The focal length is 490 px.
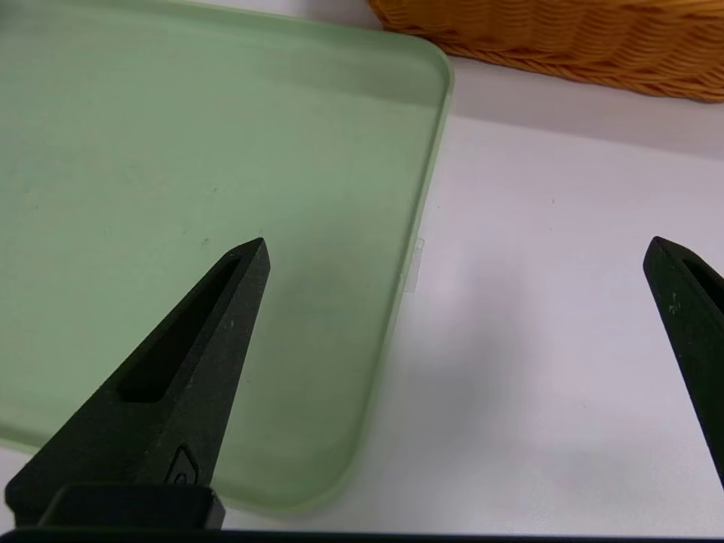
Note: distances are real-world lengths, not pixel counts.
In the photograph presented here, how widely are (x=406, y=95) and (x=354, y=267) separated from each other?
0.375 ft

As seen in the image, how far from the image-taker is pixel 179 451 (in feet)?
0.249

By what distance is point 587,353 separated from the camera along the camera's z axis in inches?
8.77

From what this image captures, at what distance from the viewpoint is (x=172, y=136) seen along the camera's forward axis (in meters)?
0.297

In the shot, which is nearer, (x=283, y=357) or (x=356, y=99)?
(x=283, y=357)

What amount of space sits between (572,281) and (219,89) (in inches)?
9.24

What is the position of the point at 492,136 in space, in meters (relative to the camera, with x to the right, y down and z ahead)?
(0.076, -0.078, 0.276)

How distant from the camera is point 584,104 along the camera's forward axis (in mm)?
278

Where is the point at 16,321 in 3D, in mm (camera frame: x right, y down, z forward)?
(-171, 25, 261)

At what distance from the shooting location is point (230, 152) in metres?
0.288

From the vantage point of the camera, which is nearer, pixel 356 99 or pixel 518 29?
pixel 518 29

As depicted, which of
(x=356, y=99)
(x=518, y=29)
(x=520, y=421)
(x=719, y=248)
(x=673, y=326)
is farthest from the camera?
(x=356, y=99)

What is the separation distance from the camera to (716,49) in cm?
22.3

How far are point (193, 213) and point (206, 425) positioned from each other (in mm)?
208

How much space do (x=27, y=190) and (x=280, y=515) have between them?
0.746 ft

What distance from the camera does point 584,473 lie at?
203 millimetres

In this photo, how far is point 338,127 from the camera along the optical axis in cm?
28.7

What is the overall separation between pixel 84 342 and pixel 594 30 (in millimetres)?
299

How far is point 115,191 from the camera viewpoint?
0.286 metres

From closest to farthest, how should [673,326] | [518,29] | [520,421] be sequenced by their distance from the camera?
[673,326], [520,421], [518,29]

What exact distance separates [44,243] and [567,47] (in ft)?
0.995

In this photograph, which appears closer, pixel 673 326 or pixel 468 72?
pixel 673 326

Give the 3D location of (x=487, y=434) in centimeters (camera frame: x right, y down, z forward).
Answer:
(5.6, 7.3, 21.4)
